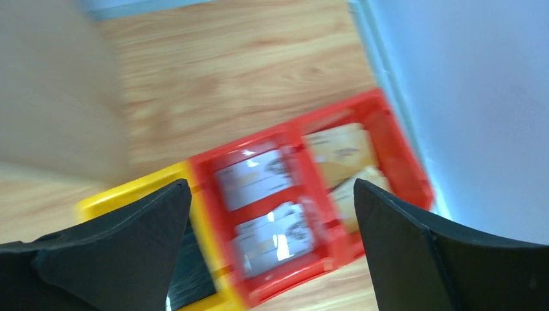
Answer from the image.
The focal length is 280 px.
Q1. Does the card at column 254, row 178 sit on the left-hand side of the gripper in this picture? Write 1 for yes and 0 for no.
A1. 1

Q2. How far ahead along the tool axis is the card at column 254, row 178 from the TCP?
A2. 5.2 inches

